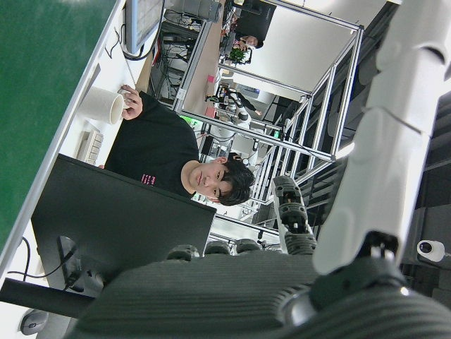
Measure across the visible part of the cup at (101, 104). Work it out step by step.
Real span ~ 8.0 cm
Edge pixels: (97, 120), (106, 89)
Span in the image = sqrt((106 - 97)**2 + (120 - 89)**2) = 32 px
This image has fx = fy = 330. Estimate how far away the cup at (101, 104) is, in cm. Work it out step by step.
Depth = focal length * real span / span in the image = 330 * 8.0 / 32 = 82.5 cm
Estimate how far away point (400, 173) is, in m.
0.098
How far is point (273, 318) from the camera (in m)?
0.097
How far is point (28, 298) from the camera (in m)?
0.574
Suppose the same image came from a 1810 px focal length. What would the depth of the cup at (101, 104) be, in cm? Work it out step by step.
Depth = focal length * real span / span in the image = 1810 * 8.0 / 32 = 452.5 cm
